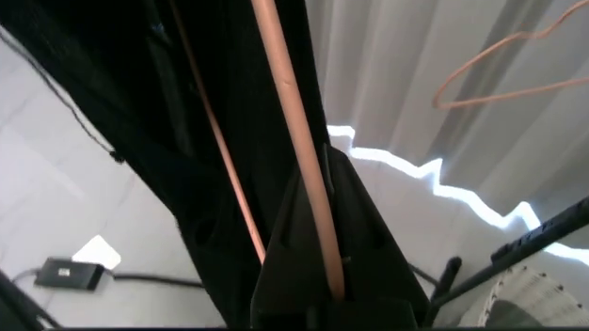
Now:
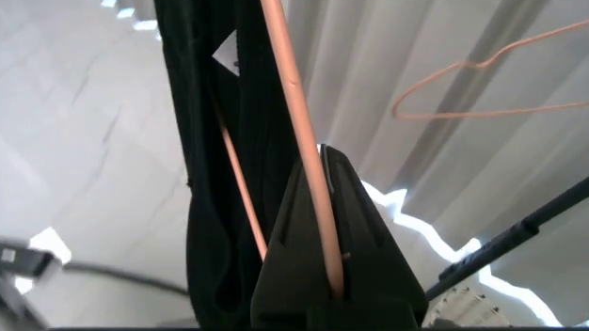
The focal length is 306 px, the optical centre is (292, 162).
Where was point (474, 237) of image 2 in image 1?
[523, 201]
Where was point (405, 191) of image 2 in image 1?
[440, 163]
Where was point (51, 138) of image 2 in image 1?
[82, 155]
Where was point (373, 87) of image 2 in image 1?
[394, 58]
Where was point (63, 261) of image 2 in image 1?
[113, 272]
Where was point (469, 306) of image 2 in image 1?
[528, 285]
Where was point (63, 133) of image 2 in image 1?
[92, 149]
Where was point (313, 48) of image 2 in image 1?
[325, 25]
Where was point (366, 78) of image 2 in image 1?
[386, 49]
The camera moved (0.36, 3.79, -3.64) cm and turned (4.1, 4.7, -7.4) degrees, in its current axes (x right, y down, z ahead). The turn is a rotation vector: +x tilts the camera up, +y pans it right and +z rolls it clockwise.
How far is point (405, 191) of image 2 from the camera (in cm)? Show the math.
Match in image 1: (440, 163)
Lens distortion: small
With the camera's turn undone = (440, 163) rotated by (-4.1, -4.7, 7.4) degrees = (408, 201)
Parallax in y = 201 − 191 = 10 px
Pixels from centre = 201 − 162 = 39 px
Depth = (focal length × move down − pixels from centre × move ahead) ÷ parallax = (306 × 3.79 − 39 × (-3.64)) ÷ 10 = (1159.74 − (-141.96)) ÷ 10 = 1301.7 ÷ 10 = 130.2 cm
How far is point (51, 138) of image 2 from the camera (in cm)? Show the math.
Match in image 1: (82, 155)
Lens distortion: small
With the camera's turn undone = (82, 155) rotated by (-4.1, -4.7, 7.4) degrees = (45, 147)
Parallax in y = 147 − 138 = 9 px, too small to triangulate
Depth by eye ≈ 137.1 cm
